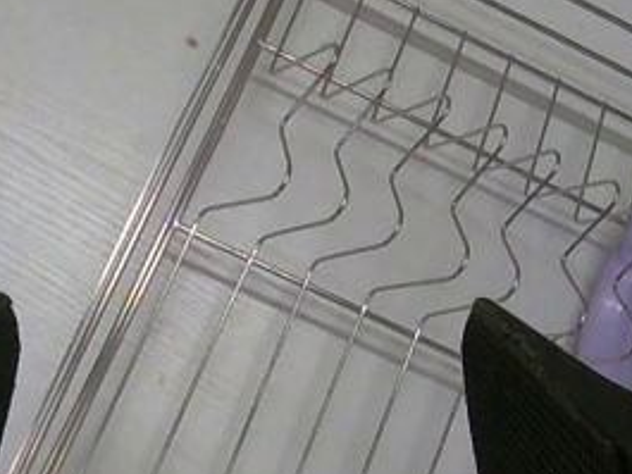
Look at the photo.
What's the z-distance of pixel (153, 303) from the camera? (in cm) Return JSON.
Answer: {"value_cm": 45.6}
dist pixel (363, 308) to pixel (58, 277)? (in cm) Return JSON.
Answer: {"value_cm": 15.3}
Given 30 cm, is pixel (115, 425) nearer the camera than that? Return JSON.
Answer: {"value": false}
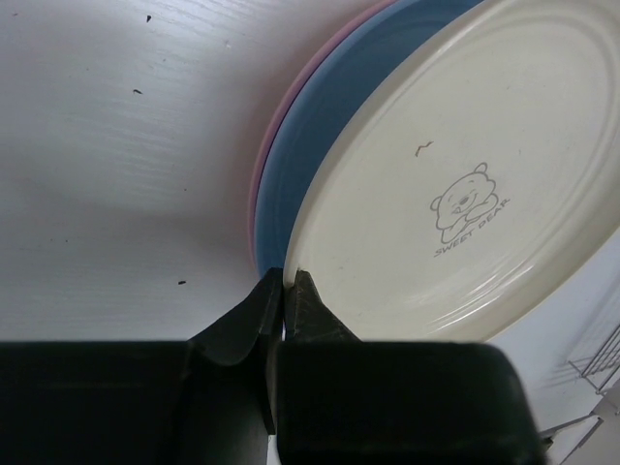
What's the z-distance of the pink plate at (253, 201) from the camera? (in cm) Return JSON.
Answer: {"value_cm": 19.3}
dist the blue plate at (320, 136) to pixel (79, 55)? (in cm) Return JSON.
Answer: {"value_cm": 9.9}
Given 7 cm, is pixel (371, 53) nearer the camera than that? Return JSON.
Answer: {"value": false}
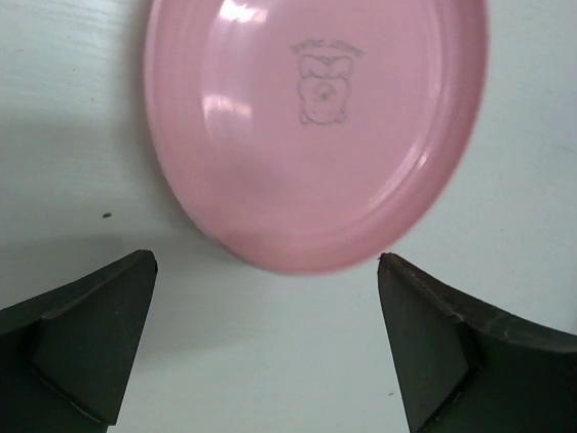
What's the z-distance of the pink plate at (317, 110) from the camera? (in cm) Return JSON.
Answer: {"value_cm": 22.6}
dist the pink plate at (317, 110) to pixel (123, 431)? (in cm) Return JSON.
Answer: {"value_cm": 21.7}
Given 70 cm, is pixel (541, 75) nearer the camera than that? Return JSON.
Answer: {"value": true}
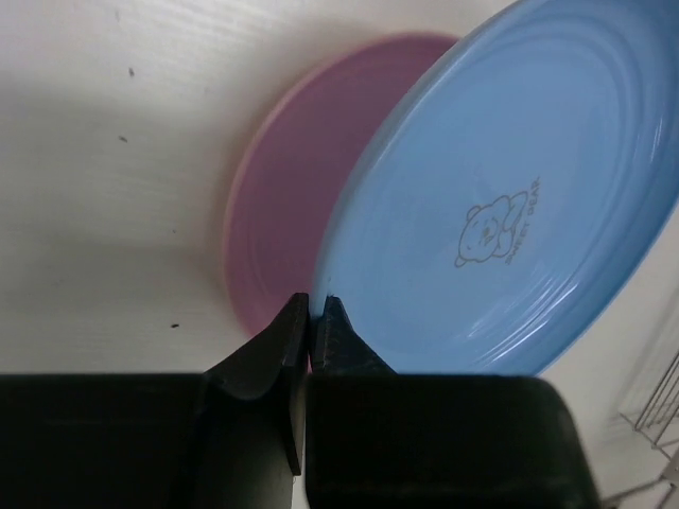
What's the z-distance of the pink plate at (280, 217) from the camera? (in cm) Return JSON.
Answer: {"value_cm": 21.6}
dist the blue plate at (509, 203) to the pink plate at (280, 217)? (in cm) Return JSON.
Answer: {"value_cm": 10.9}
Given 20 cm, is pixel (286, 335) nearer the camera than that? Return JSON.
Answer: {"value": true}
